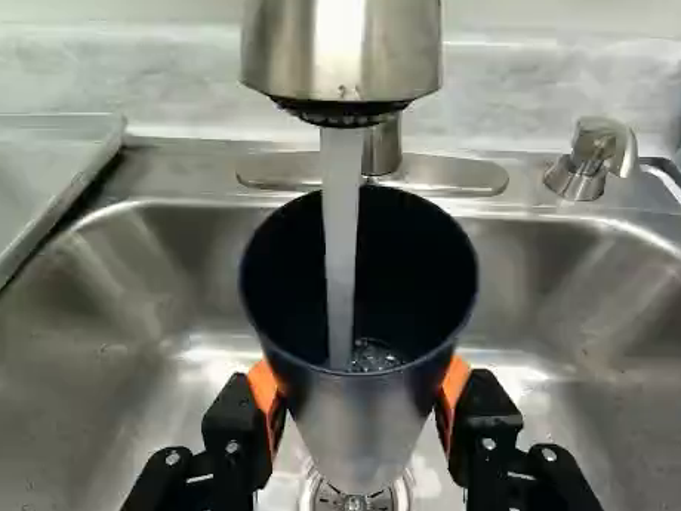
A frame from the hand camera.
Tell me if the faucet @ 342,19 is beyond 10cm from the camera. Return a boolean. False
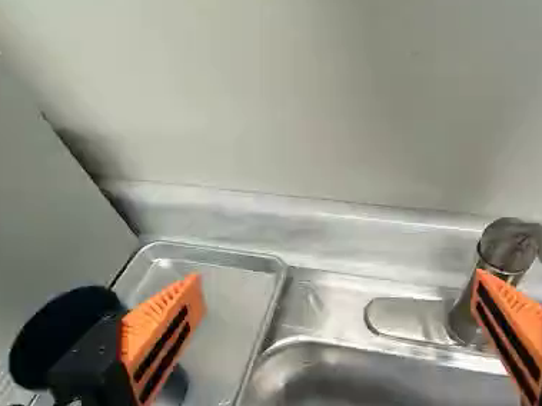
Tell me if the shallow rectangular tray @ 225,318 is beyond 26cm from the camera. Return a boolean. True
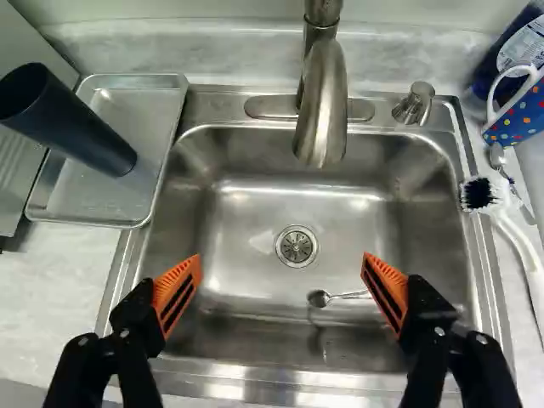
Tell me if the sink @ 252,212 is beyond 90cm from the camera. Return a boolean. False
